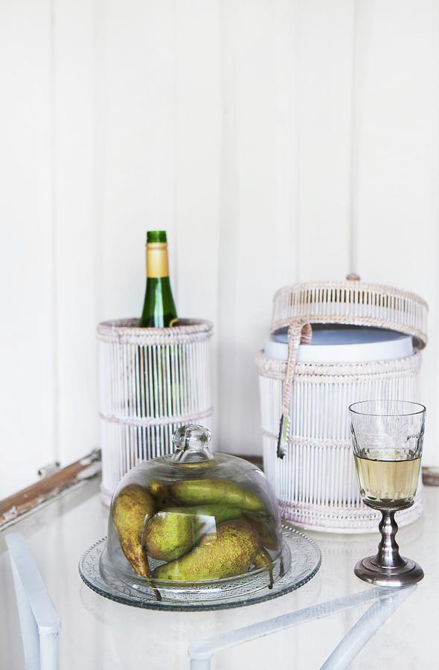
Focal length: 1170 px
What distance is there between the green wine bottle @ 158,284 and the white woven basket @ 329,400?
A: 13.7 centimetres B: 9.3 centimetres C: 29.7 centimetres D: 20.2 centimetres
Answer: C
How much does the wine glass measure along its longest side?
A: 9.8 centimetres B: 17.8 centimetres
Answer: B
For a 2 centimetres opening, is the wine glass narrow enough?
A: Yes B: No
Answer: B
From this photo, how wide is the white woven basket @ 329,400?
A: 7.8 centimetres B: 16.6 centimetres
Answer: B
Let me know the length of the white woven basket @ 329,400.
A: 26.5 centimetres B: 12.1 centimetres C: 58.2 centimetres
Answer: A
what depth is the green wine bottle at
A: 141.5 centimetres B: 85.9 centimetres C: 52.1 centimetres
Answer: A
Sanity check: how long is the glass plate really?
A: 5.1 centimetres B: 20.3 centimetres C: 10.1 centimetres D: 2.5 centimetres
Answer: B
